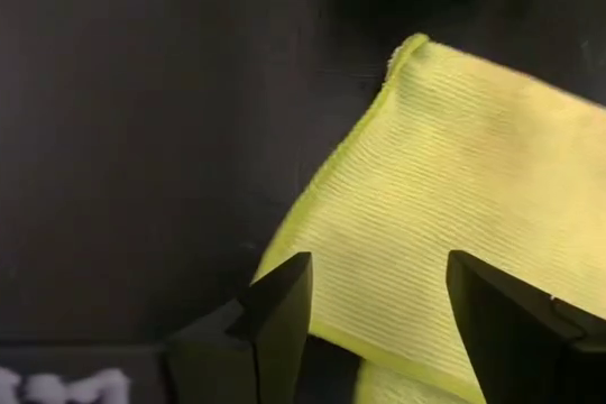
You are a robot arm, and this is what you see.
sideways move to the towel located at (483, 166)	4.5 cm right
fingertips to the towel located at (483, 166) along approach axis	4.6 cm
